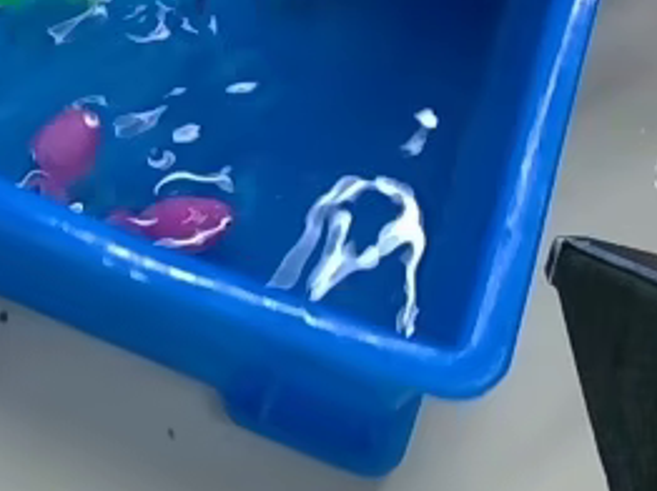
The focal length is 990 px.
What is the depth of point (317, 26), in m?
0.283
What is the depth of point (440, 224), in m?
0.253
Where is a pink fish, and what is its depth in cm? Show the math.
Position in the image: (68, 141)
Endpoints: (36, 137), (92, 165)
Span in pixels = sqrt((92 - 36)^2 + (165 - 137)^2) = 63 px
True span ≈ 1.7 cm
Distance from the camera = focal length * true span / span in pixels = 990 * 1.7 / 63 = 26.7 cm
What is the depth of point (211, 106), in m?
0.270
